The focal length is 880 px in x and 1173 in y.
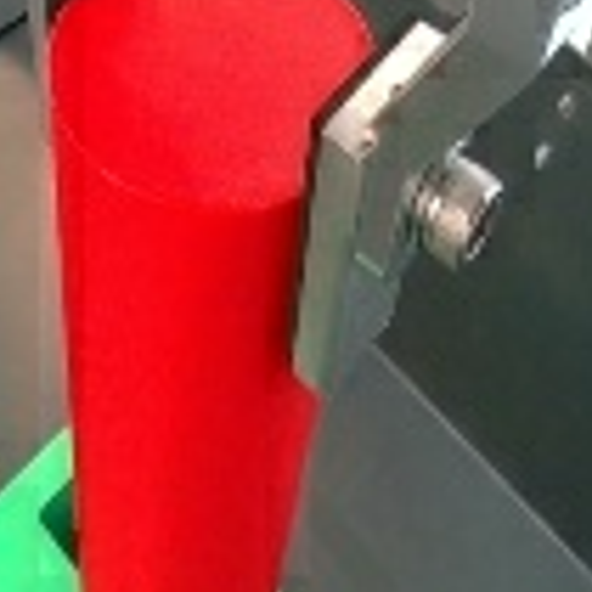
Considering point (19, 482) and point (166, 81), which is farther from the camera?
point (19, 482)

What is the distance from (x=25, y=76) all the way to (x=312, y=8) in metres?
0.456

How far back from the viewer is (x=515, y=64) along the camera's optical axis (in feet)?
0.347

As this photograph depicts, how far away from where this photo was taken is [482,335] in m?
0.445

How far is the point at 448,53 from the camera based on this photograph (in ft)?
0.358

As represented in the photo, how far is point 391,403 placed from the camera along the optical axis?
0.480 m

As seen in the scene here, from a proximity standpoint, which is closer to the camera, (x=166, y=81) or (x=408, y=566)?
(x=166, y=81)

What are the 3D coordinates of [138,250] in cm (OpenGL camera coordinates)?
(-2.2, 0.5, -12.1)

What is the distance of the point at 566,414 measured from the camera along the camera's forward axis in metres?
0.428

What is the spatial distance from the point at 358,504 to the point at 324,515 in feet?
0.060

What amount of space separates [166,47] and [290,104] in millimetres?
20

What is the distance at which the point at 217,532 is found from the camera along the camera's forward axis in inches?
6.22

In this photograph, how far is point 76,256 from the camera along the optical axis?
5.20 inches

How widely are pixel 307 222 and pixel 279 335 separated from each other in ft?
0.055

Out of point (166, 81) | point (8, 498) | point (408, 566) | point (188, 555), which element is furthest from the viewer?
point (408, 566)

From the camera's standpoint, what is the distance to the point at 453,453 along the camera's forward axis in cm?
47.1

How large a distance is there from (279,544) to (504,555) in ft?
0.962

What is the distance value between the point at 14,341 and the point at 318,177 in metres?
0.377

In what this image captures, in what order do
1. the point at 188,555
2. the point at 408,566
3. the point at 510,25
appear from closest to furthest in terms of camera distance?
the point at 510,25
the point at 188,555
the point at 408,566

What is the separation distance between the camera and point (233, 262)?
0.122 metres

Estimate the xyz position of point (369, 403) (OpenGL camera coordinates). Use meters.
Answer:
(0.037, -0.043, -0.477)

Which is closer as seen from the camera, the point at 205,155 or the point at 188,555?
the point at 205,155

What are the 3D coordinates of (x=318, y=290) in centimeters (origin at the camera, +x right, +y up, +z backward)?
(0.3, 0.0, -12.6)
